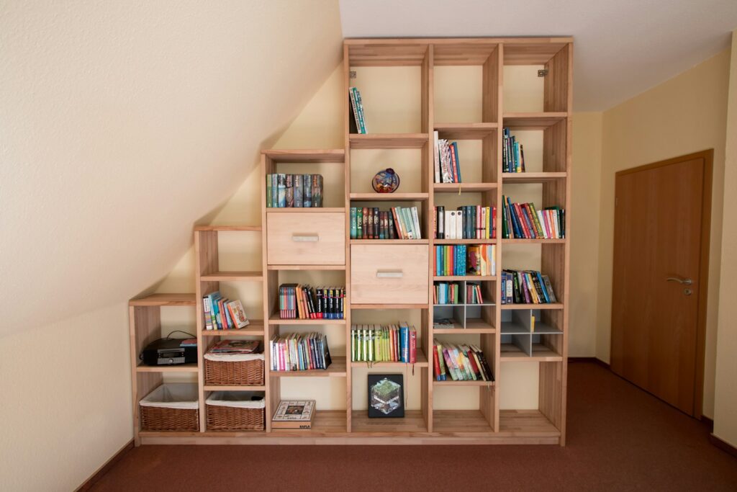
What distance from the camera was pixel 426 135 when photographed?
203 centimetres

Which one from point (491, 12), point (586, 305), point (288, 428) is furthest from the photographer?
point (586, 305)

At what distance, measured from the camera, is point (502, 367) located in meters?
2.41

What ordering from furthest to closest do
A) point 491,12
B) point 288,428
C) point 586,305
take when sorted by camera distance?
point 586,305 → point 288,428 → point 491,12

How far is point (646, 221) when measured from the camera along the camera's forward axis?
2.79 m

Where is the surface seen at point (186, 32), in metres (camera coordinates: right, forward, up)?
(-0.63, 1.09, 0.73)

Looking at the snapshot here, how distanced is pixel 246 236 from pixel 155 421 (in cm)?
140

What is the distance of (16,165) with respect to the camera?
944mm

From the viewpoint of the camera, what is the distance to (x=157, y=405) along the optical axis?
2.14m

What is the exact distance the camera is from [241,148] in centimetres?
192

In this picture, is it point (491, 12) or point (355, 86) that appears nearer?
point (491, 12)

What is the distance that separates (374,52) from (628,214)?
2.75m

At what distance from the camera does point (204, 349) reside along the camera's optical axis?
2.17 m

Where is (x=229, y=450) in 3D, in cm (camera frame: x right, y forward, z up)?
(-92, 209, -136)

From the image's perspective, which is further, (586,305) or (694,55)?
(586,305)

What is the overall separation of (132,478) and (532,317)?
2.67 m

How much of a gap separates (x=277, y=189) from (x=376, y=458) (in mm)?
1843

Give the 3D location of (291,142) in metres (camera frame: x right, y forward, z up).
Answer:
(-0.57, 2.32, 0.76)

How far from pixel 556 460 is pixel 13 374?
300 centimetres

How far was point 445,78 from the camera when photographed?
2.32m

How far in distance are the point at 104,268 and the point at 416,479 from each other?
2.09 meters

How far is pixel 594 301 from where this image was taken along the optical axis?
3.32 meters

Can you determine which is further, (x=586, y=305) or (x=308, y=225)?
(x=586, y=305)
